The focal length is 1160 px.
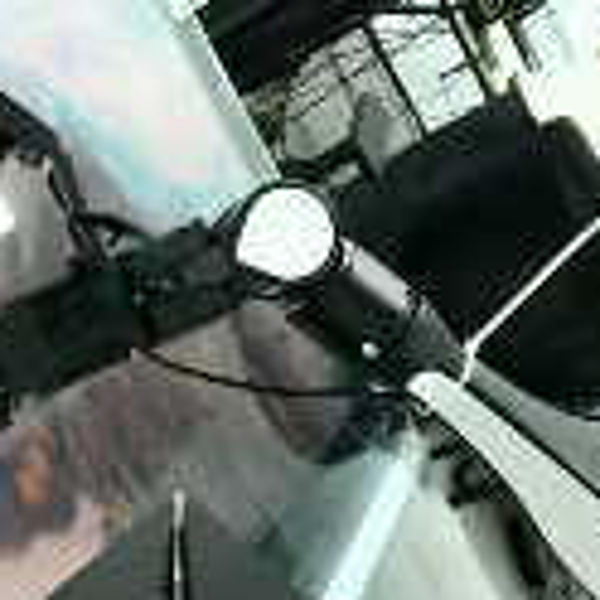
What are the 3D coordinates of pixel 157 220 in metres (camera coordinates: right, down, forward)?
(-0.127, -0.071, 1.035)

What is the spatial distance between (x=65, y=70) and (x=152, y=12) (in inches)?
9.14

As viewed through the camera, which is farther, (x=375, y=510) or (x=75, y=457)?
(x=375, y=510)

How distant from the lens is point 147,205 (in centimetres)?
102.9

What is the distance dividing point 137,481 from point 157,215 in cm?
28.3

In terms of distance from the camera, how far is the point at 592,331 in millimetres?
1727

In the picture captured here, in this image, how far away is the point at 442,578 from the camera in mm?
1270

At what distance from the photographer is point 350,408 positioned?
1234mm

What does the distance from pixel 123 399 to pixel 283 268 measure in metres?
0.318

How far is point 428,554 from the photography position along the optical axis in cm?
126.2

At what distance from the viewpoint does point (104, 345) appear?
0.582 m

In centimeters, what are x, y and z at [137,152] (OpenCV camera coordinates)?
(-14.6, -13.4, 105.2)

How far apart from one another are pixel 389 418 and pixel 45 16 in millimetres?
585

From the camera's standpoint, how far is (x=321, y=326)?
0.628m

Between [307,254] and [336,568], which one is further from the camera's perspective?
[336,568]

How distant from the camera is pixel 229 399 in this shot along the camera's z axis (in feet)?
3.342

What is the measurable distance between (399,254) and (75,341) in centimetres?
123.9

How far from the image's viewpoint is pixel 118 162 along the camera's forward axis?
1014 mm

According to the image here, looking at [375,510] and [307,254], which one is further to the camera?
[375,510]

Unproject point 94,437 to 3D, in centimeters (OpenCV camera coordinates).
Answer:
(-14.7, 9.9, 82.1)

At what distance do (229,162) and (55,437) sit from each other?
1.678 feet
